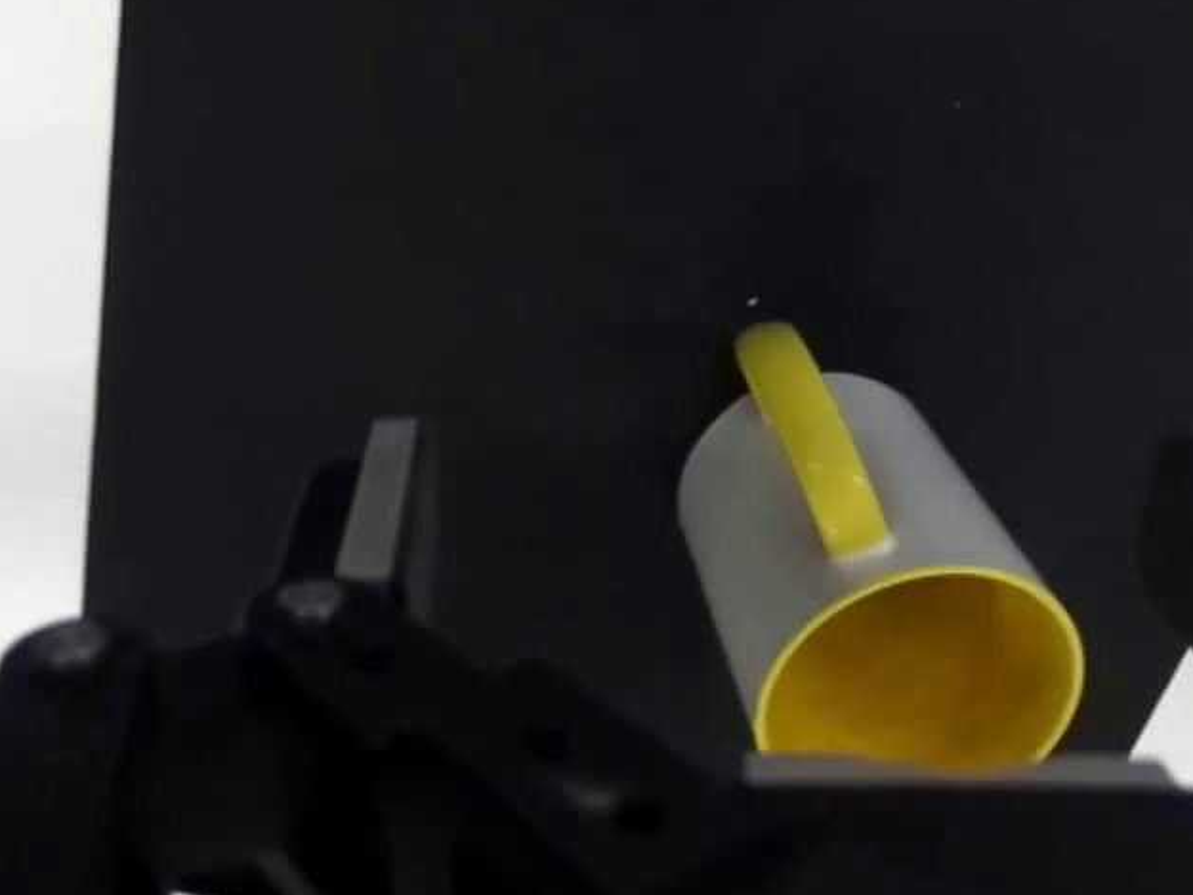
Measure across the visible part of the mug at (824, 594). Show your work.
Actual size: about 7.7 cm
Edge pixels: (730, 664), (972, 487)
Size in pixels = sqrt((972 - 730)^2 + (664 - 487)^2) = 300 px
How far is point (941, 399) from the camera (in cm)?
39.6
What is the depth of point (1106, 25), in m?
0.35
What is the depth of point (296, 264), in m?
0.36
